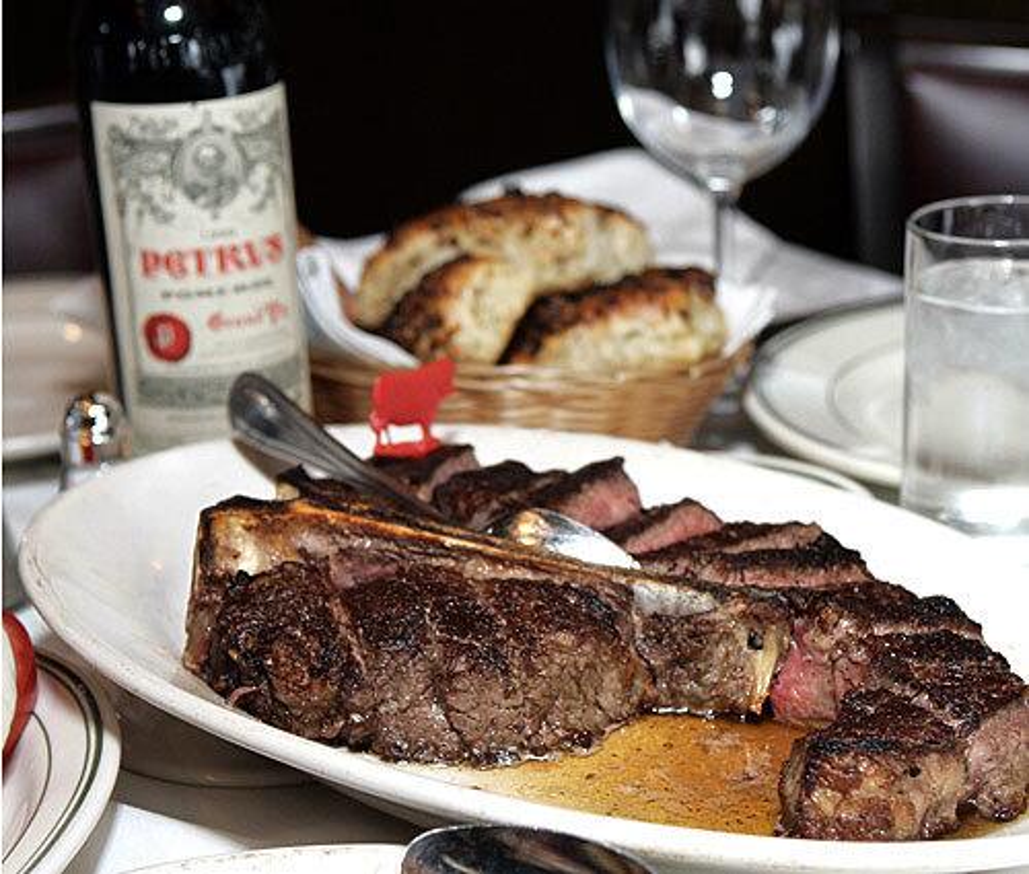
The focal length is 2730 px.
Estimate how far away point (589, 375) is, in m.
1.035
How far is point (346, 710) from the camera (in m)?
0.795
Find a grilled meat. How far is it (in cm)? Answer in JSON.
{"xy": [470, 583], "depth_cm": 81.7}
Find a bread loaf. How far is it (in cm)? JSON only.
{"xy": [509, 237], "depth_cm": 112.8}
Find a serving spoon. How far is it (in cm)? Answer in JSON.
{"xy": [348, 467], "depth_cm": 92.2}
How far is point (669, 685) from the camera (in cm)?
82.1
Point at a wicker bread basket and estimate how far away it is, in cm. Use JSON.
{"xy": [546, 397], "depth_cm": 104.0}
